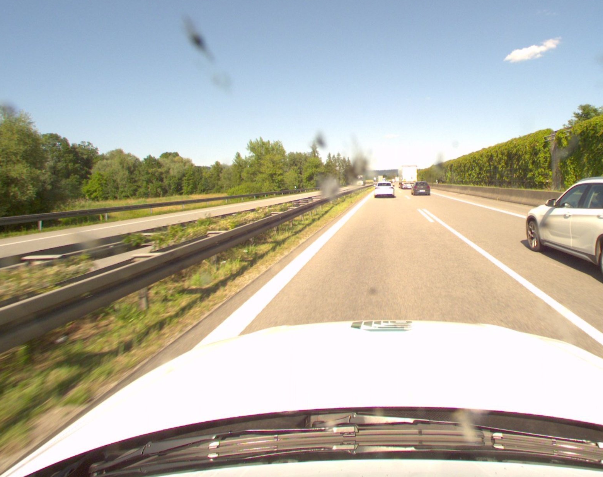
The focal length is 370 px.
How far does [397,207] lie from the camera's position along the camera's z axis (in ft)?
64.7

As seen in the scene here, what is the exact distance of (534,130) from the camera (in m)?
22.3

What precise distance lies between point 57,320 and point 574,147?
72.9 feet

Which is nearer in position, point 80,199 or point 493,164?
point 493,164

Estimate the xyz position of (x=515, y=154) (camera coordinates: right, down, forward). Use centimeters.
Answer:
(1654, -619, 2579)

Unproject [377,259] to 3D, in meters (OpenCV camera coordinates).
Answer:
(1.49, 0.39, 7.15)

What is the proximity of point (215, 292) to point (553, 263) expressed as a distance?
5.45 metres

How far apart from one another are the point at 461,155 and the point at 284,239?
43.8 metres

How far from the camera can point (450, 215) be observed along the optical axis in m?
14.7

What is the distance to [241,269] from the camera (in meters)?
6.95

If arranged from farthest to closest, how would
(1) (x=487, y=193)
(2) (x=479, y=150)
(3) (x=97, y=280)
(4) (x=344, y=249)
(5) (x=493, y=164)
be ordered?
(2) (x=479, y=150) > (5) (x=493, y=164) > (1) (x=487, y=193) > (4) (x=344, y=249) > (3) (x=97, y=280)

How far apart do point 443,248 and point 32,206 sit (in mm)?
36778

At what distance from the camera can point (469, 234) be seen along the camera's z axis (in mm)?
9444

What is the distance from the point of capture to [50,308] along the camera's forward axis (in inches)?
138

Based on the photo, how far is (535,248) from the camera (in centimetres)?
723

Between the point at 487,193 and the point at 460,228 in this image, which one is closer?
the point at 460,228

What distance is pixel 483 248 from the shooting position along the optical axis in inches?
299

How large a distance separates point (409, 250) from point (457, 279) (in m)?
2.46

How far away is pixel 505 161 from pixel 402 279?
28.1 meters

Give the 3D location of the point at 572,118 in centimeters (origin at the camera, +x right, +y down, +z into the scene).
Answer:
(4532, -1931, 5323)

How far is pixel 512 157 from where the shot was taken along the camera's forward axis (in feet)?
88.7

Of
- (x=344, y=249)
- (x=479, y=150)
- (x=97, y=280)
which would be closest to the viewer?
(x=97, y=280)

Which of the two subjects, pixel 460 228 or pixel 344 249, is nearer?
pixel 344 249
